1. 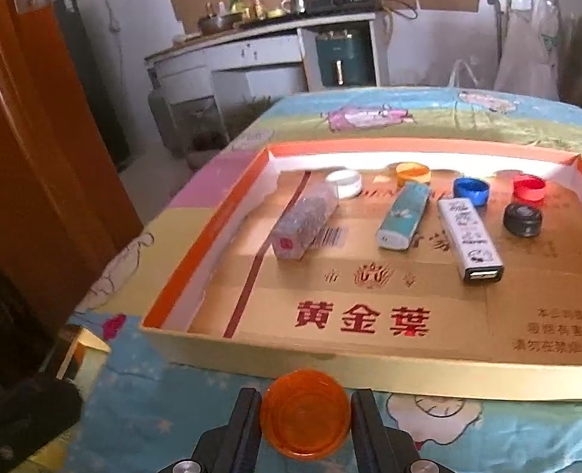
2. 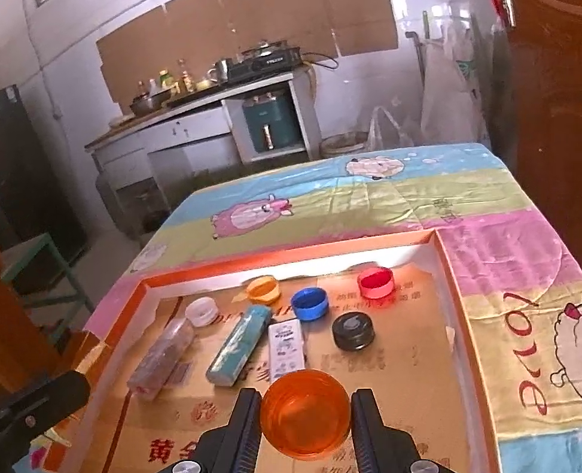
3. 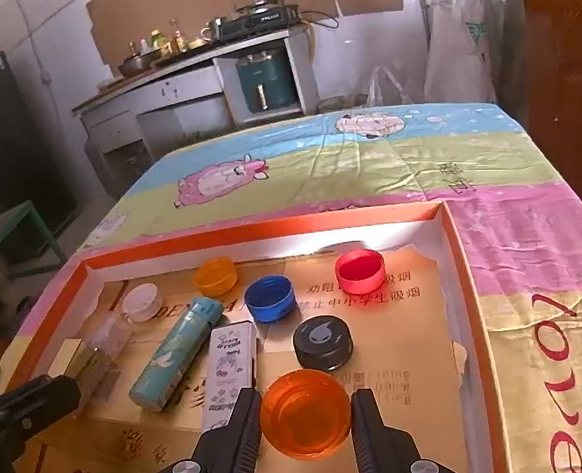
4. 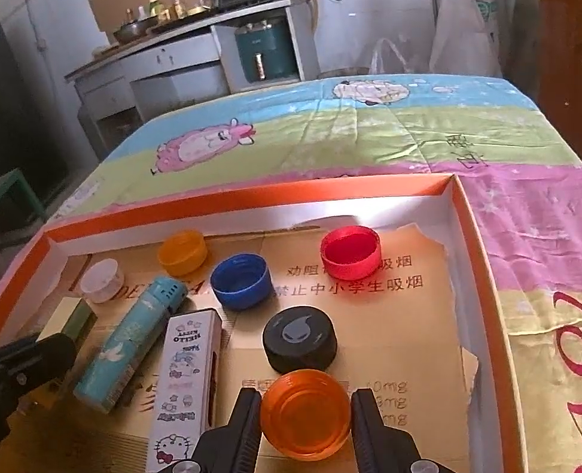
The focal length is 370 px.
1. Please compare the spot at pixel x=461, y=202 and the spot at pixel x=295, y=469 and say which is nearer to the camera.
spot at pixel x=295, y=469
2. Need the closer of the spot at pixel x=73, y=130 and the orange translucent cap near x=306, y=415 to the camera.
orange translucent cap near x=306, y=415
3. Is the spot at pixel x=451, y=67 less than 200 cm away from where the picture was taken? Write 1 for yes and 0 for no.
1
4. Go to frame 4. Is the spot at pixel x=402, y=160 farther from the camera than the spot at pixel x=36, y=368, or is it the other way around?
spot at pixel x=402, y=160
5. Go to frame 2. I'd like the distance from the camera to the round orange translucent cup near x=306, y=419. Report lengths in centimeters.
11
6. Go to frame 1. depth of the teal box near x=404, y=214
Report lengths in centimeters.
24
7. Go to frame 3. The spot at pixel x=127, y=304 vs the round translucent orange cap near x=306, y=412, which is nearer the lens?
round translucent orange cap near x=306, y=412
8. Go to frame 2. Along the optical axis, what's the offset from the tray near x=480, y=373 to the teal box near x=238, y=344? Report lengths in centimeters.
9
